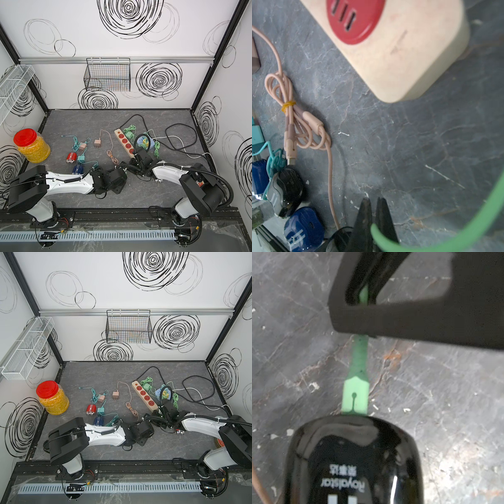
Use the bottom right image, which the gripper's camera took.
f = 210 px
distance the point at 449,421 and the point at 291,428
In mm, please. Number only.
90

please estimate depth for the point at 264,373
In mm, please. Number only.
115

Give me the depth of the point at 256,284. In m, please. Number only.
0.123

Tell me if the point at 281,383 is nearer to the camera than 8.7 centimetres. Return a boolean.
False

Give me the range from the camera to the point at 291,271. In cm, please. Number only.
12.7

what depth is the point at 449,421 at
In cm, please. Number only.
12.6

